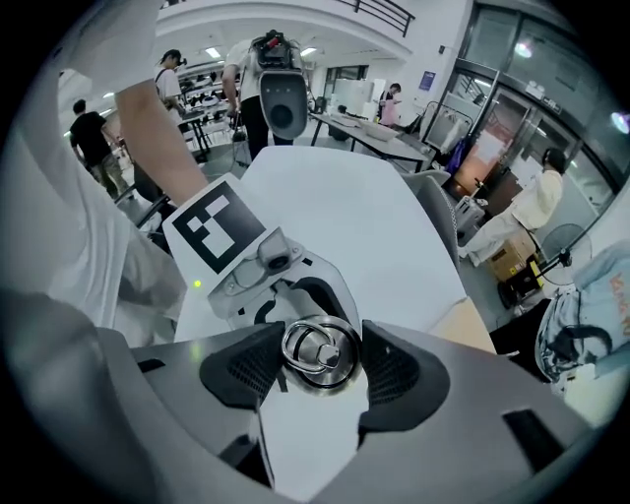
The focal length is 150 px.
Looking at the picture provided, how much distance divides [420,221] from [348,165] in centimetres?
32.1

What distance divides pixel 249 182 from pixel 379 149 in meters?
0.785

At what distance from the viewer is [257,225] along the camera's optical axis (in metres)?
0.108

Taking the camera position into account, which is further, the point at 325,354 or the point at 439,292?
the point at 439,292

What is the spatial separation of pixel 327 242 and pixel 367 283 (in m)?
0.107

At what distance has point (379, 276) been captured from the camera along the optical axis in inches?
10.27

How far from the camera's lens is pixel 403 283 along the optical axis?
0.259m

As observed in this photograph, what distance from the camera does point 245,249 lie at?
0.103 meters

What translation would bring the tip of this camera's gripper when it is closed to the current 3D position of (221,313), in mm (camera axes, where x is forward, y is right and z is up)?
(1, -79, 0)

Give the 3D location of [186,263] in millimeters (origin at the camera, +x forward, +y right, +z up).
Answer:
(81, -93, -8)

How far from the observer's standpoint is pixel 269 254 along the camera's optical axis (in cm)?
10.7

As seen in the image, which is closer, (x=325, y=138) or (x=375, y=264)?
(x=375, y=264)

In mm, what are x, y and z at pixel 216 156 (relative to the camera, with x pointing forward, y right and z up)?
(1799, -1667, 1495)

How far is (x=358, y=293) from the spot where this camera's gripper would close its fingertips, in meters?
0.149

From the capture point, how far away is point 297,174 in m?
0.416

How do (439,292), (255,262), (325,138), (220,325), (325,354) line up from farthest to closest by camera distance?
(325,138) → (439,292) → (220,325) → (255,262) → (325,354)

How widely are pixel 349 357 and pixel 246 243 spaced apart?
0.106 meters

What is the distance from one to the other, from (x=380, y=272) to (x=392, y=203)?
9.63 inches

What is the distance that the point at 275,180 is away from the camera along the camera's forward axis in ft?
1.264

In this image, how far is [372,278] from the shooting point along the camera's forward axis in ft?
0.843

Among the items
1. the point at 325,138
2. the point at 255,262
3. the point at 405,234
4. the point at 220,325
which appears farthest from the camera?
the point at 325,138

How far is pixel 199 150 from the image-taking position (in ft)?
5.837

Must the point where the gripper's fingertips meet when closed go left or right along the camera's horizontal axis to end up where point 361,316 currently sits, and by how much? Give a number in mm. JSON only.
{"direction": "right", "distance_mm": 68}

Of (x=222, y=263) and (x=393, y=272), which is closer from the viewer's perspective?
(x=222, y=263)

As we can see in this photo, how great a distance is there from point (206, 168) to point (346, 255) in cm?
241.5

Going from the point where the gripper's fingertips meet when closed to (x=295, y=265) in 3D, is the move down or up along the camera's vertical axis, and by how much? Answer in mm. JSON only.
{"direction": "up", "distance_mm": 40}

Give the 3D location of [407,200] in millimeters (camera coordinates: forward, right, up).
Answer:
(429, 272, 165)
